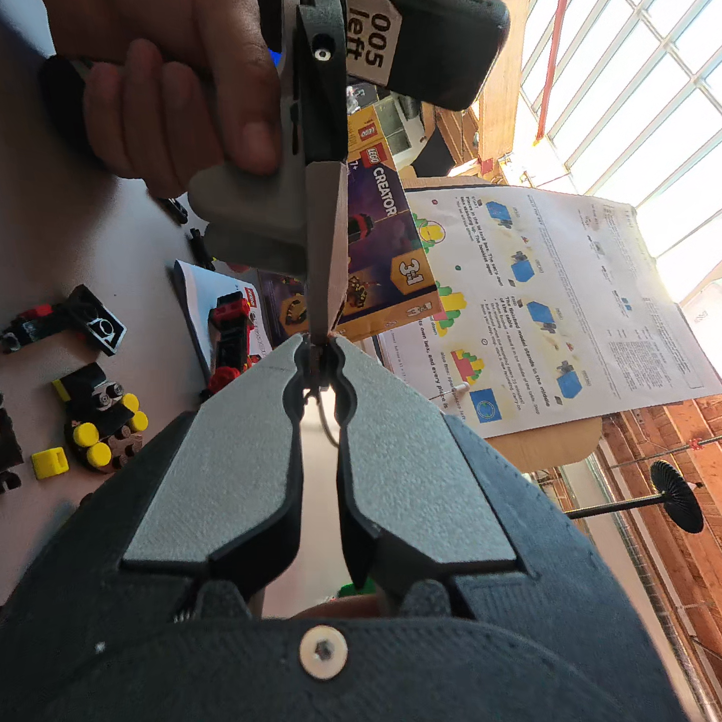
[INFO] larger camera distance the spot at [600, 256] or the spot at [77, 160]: The spot at [600, 256]
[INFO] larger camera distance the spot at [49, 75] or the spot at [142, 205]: The spot at [142, 205]
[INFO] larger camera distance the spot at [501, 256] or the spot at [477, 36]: The spot at [501, 256]
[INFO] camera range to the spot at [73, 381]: 0.13 meters
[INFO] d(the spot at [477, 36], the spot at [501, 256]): 0.29 meters
